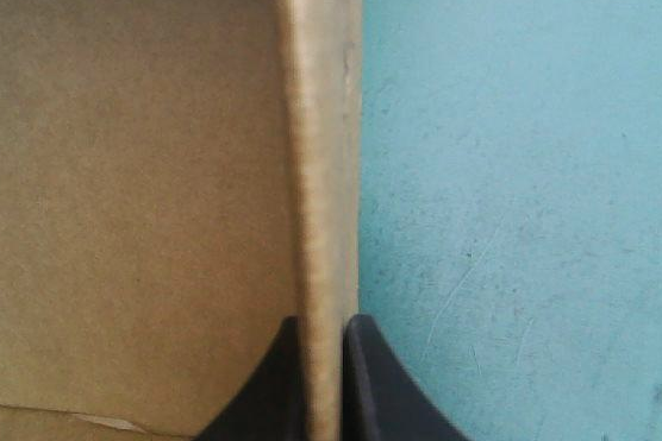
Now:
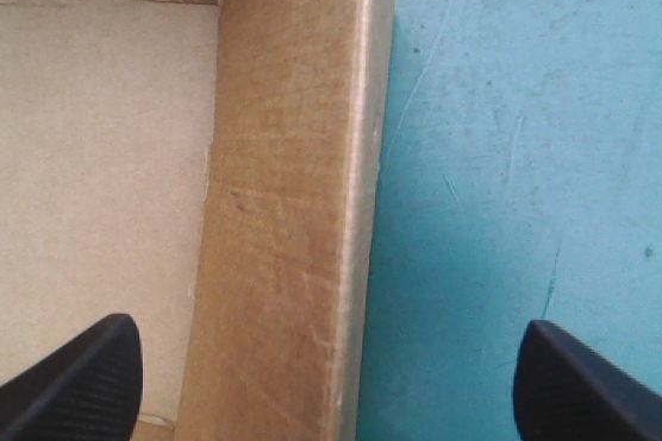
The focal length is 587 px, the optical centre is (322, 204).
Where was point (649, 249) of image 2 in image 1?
[605, 436]
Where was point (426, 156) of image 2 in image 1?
[462, 328]
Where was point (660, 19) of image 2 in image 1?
[634, 280]
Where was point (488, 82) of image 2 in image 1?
[514, 290]
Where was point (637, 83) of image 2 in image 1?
[613, 318]
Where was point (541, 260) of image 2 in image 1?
[529, 425]
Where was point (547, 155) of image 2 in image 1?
[545, 350]
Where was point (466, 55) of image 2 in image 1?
[502, 267]
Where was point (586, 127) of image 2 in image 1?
[575, 338]
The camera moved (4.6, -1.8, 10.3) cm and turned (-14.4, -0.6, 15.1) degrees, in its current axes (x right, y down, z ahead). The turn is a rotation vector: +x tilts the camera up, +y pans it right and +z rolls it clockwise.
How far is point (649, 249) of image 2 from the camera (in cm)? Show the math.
In image 1: (605, 436)
Lens distortion: small
With the camera's turn undone = (605, 436) rotated by (14.4, 0.6, -15.1) degrees = (628, 203)
Shift in y = 203 - 249 = -46 px
Pixels from centre = 203 - 204 = -1 px
Depth = (focal length * move down - pixels from centre * move ahead) / shift = (587 * (-1.8) - (-1) * 10.3) / (-46) = (-1056.6 - (-10.3)) / (-46) = -1046.3 / (-46) = 22.7 cm
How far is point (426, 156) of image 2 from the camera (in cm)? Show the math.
In image 1: (462, 328)
Lens distortion: small
With the camera's turn undone = (462, 328) rotated by (14.4, 0.6, -15.1) degrees = (475, 140)
Shift in x = 475 - 426 = 49 px
Pixels from centre = 475 - 322 = 153 px
Depth = (focal length * move right - pixels from centre * move ahead) / shift = (587 * 4.6 - 153 * 10.3) / 49 = (2700.2 - 1575.9) / 49 = 1124.3 / 49 = 22.9 cm
